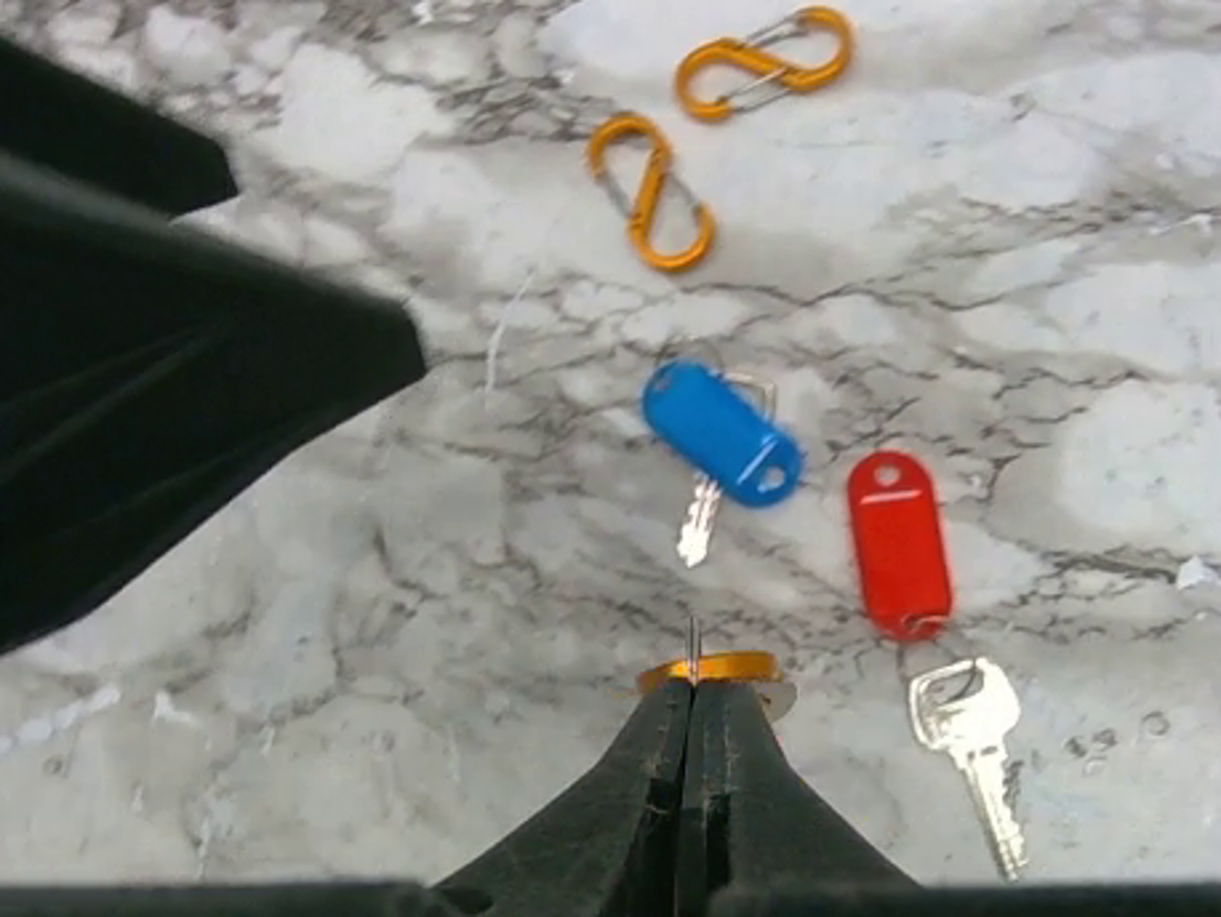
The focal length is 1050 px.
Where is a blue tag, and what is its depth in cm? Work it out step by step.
Pixel: (691, 406)
Edges: (653, 374), (787, 492)
Size in the image = √((787 - 653)² + (492 - 374)²) = 179 px
True size ≈ 4.8 cm
Distance = focal length × true size / size in the image = 1050 × 4.8 / 179 = 28.2 cm
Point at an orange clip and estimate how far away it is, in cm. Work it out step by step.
Pixel: (790, 78)
Edges: (677, 96), (852, 33)
Size in the image = √((852 - 677)² + (96 - 33)²) = 186 px
True size ≈ 5.2 cm
Distance = focal length × true size / size in the image = 1050 × 5.2 / 186 = 29.4 cm
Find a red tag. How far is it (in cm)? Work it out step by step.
Pixel: (891, 497)
Edges: (885, 450), (913, 637)
Size in the image = √((913 - 885)² + (637 - 450)²) = 189 px
True size ≈ 4.8 cm
Distance = focal length × true size / size in the image = 1050 × 4.8 / 189 = 26.7 cm
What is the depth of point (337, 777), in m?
0.28
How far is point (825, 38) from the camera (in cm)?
29.4
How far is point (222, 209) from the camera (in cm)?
32.3
